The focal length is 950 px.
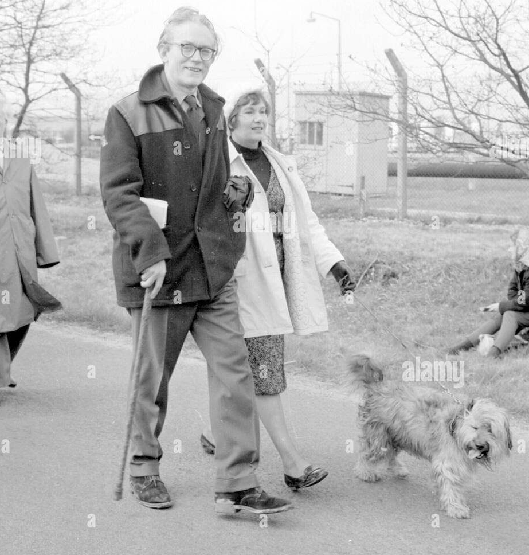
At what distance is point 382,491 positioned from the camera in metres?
4.65

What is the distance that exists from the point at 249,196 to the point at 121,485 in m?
1.40

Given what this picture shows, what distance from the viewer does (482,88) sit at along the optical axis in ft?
25.5

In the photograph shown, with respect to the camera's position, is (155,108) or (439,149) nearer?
(155,108)

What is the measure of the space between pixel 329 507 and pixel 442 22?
4684 millimetres

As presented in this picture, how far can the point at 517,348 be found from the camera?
734 centimetres

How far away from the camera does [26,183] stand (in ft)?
20.4

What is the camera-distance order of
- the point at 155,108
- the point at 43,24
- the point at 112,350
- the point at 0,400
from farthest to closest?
1. the point at 43,24
2. the point at 112,350
3. the point at 0,400
4. the point at 155,108

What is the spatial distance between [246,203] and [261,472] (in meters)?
1.46

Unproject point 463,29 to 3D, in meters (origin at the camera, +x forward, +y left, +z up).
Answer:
(7.59, -1.61, 2.00)

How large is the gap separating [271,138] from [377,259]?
208cm

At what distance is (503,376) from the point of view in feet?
21.4

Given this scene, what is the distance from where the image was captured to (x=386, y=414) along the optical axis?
4631 mm

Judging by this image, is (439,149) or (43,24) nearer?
(439,149)

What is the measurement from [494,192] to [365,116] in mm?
4782

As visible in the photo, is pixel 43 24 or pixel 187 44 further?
pixel 43 24

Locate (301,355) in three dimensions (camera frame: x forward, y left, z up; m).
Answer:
(7.06, -0.27, -0.58)

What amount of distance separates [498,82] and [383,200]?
5054 millimetres

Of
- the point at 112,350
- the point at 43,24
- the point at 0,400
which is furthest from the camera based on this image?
the point at 43,24

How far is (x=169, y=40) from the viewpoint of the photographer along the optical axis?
4.17m

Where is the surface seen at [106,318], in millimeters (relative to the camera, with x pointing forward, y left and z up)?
(8459, 1406, -365)

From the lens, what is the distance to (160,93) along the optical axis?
13.5 feet

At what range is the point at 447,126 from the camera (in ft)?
26.1
